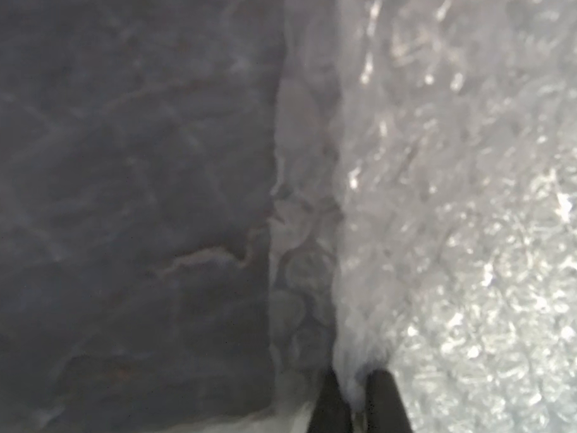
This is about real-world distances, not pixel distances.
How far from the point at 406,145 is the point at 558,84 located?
27 millimetres

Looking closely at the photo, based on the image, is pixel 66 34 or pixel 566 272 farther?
pixel 566 272

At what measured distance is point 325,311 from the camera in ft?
0.29

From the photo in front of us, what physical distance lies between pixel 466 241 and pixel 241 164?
0.05 m

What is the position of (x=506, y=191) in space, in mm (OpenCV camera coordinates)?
(42, -4, 76)

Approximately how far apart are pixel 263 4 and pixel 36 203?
0.04 meters

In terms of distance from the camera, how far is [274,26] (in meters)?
0.06

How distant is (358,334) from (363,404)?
0.052 feet

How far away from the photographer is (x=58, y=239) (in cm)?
7.2

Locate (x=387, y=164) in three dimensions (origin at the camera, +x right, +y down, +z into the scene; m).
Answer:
(0.017, -0.009, 0.072)

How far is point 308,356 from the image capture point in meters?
0.09

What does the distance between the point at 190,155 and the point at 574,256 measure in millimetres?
81

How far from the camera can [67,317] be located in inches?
3.13

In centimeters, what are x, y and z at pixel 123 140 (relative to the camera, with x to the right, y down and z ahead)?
(-2.3, -1.1, 6.4)

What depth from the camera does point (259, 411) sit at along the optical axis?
100 mm

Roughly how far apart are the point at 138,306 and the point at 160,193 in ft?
0.07

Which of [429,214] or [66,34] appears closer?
[66,34]

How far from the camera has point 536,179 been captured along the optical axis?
0.07 metres

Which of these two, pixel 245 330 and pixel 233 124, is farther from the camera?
pixel 245 330

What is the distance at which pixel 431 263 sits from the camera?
8.5 cm

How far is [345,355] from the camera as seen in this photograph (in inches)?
3.77
